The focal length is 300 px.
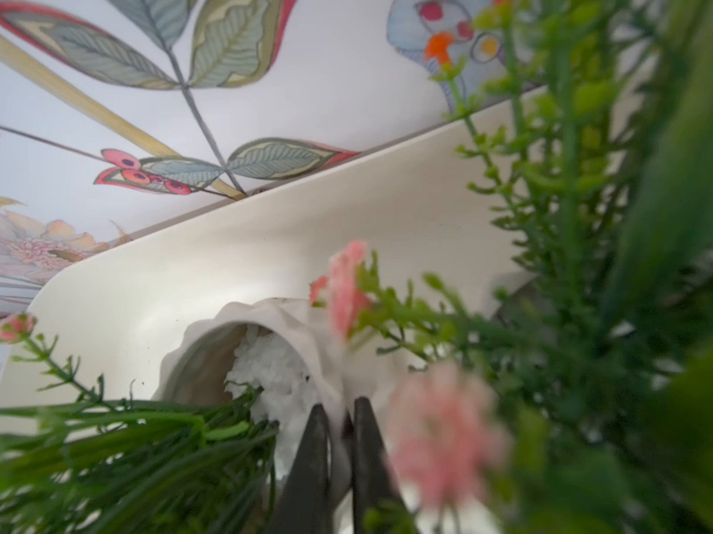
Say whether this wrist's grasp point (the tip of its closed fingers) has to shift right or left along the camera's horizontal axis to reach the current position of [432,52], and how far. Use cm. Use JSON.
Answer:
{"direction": "right", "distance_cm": 3.4}

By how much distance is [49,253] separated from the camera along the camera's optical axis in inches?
8.27

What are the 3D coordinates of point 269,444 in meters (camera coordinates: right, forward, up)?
(-0.032, 0.107, -0.059)

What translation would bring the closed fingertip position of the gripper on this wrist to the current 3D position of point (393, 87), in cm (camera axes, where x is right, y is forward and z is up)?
(2.1, 1.9, 11.3)

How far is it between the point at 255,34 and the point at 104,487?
13.7cm

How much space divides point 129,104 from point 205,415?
11.7 centimetres

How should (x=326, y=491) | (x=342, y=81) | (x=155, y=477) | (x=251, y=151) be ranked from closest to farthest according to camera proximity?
(x=326, y=491) → (x=155, y=477) → (x=342, y=81) → (x=251, y=151)

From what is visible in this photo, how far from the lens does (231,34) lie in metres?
0.092

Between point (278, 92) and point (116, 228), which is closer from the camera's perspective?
point (278, 92)

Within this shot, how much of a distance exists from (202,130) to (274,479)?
0.134m

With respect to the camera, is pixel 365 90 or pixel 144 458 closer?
pixel 144 458

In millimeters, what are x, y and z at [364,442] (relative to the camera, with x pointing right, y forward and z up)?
(1, 70, -37)

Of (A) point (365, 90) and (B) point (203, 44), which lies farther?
(A) point (365, 90)

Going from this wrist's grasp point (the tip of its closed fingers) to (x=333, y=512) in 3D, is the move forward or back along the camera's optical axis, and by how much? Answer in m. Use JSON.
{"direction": "back", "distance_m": 0.038}

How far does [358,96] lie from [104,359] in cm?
24.3

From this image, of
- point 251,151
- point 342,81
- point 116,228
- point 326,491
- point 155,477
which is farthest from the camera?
point 116,228

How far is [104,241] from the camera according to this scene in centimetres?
19.9

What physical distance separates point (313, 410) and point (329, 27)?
0.366 feet

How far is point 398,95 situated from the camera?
119 mm

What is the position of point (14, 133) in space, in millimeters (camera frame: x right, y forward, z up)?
(-148, 114, 54)

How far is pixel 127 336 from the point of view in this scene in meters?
0.219

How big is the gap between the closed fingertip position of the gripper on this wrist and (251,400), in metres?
0.039

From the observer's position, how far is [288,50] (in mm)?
99

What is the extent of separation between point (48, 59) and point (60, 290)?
149 mm

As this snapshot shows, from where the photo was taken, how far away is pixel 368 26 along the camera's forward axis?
9.5cm

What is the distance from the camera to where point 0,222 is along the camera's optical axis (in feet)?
0.557

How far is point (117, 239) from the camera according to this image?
7.82 inches
